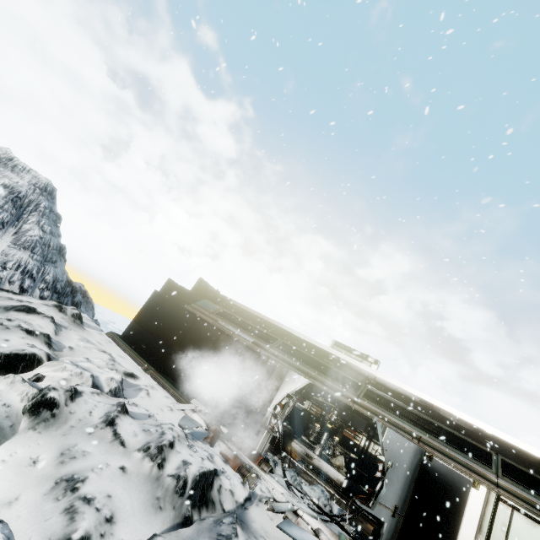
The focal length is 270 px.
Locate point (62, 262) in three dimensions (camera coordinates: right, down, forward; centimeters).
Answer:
(-1103, -38, 1438)

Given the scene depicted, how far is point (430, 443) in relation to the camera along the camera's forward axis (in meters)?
7.41

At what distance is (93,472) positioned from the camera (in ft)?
15.4

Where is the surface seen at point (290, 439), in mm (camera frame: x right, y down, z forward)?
(1076, 8806, 14055)

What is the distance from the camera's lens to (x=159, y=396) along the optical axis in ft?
30.1

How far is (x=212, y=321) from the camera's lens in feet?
39.8

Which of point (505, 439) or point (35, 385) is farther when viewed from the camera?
point (505, 439)

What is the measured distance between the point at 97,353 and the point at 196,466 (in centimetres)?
600

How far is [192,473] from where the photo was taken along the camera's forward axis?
5367mm

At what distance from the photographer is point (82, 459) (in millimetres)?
4918

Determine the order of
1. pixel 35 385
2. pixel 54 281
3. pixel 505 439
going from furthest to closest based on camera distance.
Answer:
pixel 54 281
pixel 505 439
pixel 35 385

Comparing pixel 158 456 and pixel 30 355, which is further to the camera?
pixel 30 355

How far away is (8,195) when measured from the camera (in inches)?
469

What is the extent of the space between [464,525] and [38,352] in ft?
36.6

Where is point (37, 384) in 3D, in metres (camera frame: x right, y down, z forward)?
(-5.22, 2.57, 6.06)

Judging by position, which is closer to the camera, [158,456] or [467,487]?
[158,456]

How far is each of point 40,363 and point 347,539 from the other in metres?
8.47

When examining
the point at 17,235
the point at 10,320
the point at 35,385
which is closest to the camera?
the point at 35,385

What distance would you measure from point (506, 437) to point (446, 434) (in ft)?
8.89

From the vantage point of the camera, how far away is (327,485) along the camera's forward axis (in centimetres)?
1128

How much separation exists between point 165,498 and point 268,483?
339 centimetres

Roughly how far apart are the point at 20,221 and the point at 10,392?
1019 centimetres

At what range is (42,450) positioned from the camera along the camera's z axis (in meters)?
4.85
